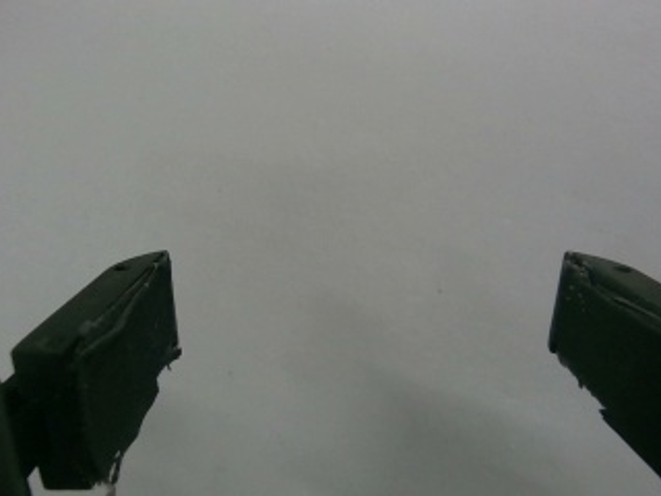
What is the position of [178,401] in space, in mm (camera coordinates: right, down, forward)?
(-45, 45, 131)

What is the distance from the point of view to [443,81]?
21.2 centimetres

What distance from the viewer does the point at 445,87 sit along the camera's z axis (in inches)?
8.24

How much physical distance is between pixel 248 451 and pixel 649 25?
0.286m

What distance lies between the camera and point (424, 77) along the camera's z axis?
21.3 cm

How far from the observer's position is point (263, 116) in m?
0.196

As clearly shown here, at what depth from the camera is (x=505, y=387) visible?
0.450 ft

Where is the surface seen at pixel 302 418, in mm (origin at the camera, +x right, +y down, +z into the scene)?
(-8, 49, 130)

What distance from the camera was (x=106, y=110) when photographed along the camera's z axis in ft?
0.639

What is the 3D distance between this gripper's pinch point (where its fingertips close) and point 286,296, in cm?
4.5

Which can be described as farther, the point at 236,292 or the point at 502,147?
the point at 502,147

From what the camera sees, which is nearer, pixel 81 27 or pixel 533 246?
pixel 533 246

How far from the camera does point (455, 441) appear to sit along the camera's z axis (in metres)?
0.129

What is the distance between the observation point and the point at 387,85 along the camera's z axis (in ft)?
0.686

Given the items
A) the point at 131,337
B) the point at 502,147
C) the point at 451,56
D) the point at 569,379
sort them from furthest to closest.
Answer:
1. the point at 451,56
2. the point at 502,147
3. the point at 569,379
4. the point at 131,337

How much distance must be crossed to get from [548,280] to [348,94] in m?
0.116

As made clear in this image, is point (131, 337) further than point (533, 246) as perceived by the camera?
No

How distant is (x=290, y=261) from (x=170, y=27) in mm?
153

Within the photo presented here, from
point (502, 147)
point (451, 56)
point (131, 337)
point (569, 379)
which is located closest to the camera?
point (131, 337)

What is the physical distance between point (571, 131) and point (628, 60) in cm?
6.7

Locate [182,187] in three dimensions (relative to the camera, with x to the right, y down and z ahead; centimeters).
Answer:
(-5.8, -2.4, 17.4)

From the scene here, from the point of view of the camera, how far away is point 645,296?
7.1 centimetres

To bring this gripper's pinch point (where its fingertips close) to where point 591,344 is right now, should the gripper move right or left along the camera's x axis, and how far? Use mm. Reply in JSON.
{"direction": "right", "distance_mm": 40}

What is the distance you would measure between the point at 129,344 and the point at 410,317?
0.315 feet

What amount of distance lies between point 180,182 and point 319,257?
0.064 meters

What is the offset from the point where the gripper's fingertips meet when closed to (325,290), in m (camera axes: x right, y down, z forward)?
(-0.009, 0.008, 0.040)

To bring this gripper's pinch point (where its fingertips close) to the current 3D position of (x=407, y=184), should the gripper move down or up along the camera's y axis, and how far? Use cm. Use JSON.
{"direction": "up", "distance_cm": 3.1}
